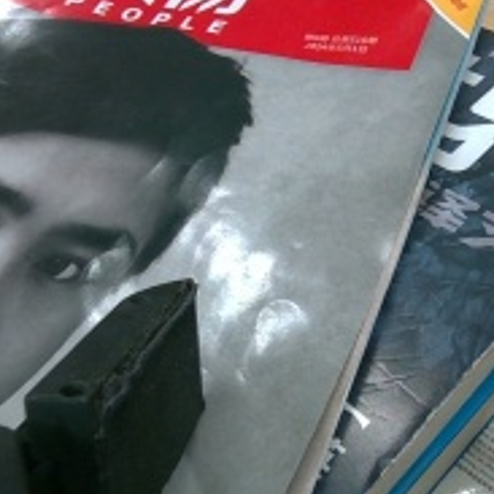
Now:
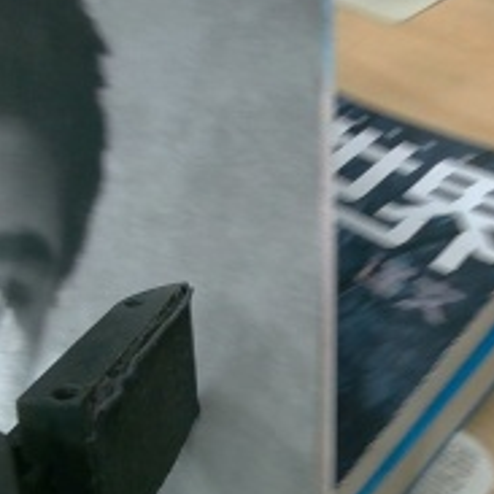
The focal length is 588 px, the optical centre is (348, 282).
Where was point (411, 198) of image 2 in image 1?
[477, 114]
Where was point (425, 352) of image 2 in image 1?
out of view
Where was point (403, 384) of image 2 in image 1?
[469, 341]
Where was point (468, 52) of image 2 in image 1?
out of view
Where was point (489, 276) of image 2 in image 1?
out of view
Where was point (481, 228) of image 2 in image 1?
out of view
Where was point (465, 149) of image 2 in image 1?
out of view
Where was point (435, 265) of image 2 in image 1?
out of view
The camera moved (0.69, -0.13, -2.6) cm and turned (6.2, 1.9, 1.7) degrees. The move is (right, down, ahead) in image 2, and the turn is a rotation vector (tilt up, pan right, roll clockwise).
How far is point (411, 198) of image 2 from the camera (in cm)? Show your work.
Same point in image 1: (477, 114)
Lens distortion: small
Corrected for the turn = (477, 114) rotated by (-6.2, -1.9, -1.7) degrees = (450, 179)
Shift in x = 450 - 411 = 39 px
Pixels from centre = 450 - 348 = 102 px
Depth = (focal length * move right - pixels from centre * move ahead) / shift = (588 * 0.69 - 102 * (-2.6)) / 39 = (405.72 - (-265.2)) / 39 = 670.92 / 39 = 17.2 cm
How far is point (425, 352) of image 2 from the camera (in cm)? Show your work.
Same point in image 1: out of view, so can't triangulate
Depth ~ 13.9 cm
